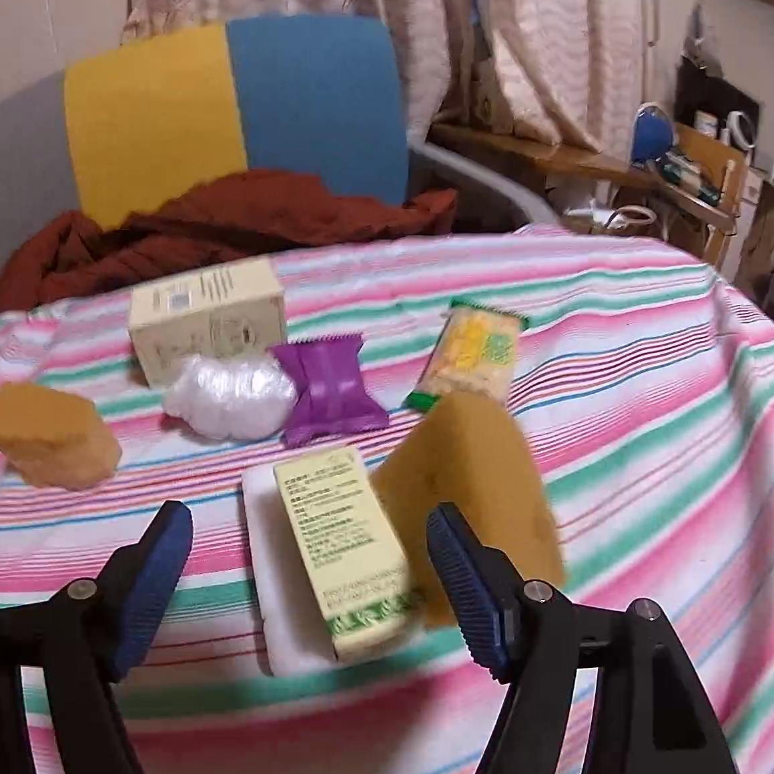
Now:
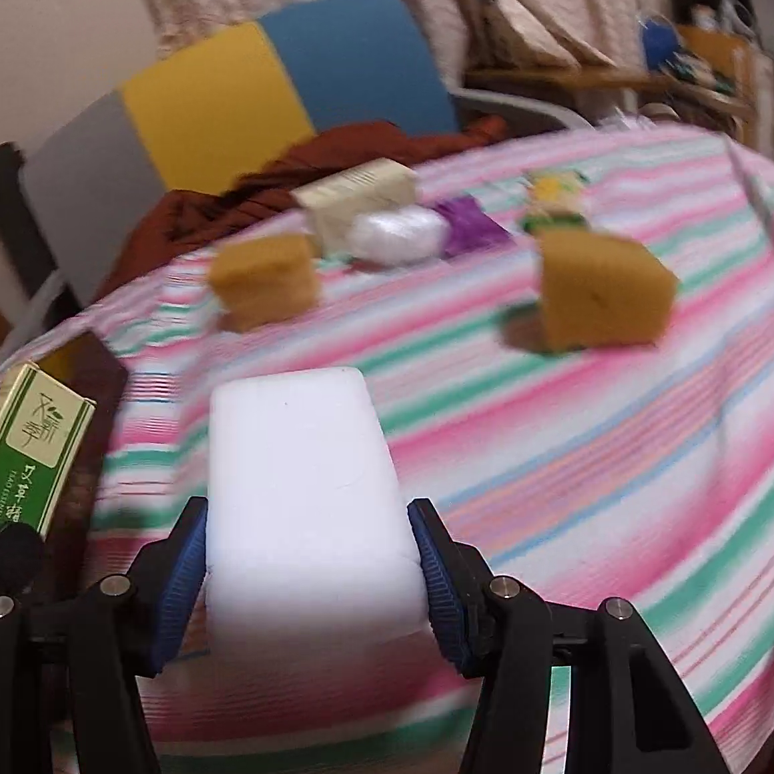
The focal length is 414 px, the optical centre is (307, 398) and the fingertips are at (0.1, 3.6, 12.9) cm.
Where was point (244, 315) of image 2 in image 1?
[28, 472]
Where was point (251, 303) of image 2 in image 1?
[31, 465]
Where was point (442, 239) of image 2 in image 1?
[279, 417]
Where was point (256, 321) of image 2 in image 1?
[43, 481]
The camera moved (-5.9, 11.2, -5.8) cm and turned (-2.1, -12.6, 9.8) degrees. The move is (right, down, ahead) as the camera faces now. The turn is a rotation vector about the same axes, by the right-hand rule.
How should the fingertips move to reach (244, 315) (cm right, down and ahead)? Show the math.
Same point in image 1: (28, 472)
Lens distortion: too large to triangulate
Depth by eye ≈ 27.7 cm
Right of the camera ≈ -4.3 cm
Down from the camera ≈ -5.7 cm
From the fingertips = (right, down, depth) - fingertips = (-4.3, -5.7, 27.7) - (0.1, 3.6, 12.9) = (-4.4, -9.3, 14.8) cm
Would the fingertips close on that exact spot? no
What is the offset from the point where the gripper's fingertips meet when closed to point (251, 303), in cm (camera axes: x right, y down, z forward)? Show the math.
Same point in image 1: (31, 465)
Lens distortion: too large to triangulate
Depth by eye ≈ 26.9 cm
Right of the camera = (x - centre x) × depth / focal length = (251 - 307) × 26.9 / 414 = -3.6 cm
Down from the camera = (y - centre y) × depth / focal length = (303 - 398) × 26.9 / 414 = -6.2 cm
From the fingertips = (right, down, depth) - fingertips = (-3.6, -6.2, 26.9) - (0.1, 3.6, 12.9) = (-3.7, -9.8, 14.0) cm
Would the fingertips close on that exact spot? no
